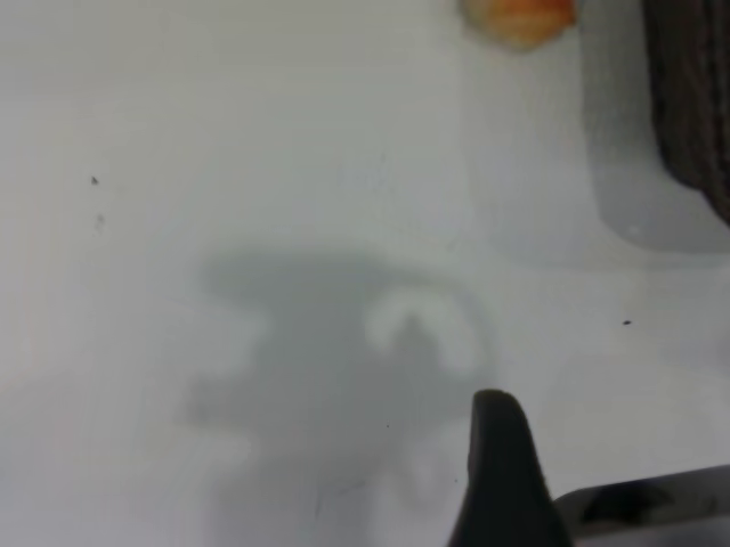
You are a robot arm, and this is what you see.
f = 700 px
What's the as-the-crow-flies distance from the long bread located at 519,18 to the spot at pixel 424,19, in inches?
Roughly 2.2 inches.
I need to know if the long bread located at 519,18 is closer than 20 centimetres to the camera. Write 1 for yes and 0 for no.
0
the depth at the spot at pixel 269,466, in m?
Roughly 0.378 metres.
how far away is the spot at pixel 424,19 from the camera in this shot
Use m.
Roughly 0.385 metres.
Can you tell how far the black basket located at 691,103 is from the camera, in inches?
Roughly 12.0 inches.
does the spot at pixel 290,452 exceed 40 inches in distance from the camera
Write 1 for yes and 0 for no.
0
